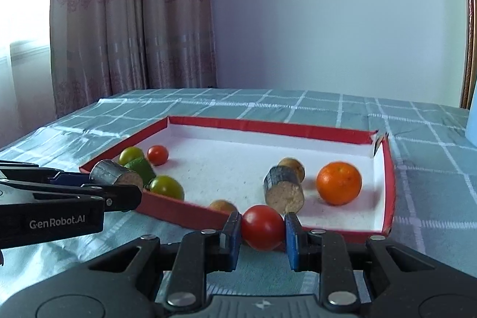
### To find the orange at (339, 181) in a copy of this photo flipped top-to-bottom, should you look on the right or left?
Right

### If the orange at (339, 181) and the red cherry tomato at (262, 225) were slid sideways until both sat on one line of sight from the camera, which would block the view of the other, the orange at (339, 181) or the red cherry tomato at (262, 225)?
The red cherry tomato

### Sliding the small red round fruit at (156, 152) straight sideways out of the frame, which way is the longer trip, right or left?
Right

### Counting the red cherry tomato at (262, 225) and the orange at (339, 181), how many lie further left in the image than the orange at (339, 181): one or none?
One

### Suppose the orange at (339, 181) and the red cherry tomato at (262, 225) were shifted, keeping their distances from the camera, so it looked straight through both. Which would be at the back, the red cherry tomato at (262, 225) or the orange at (339, 181)?
The orange

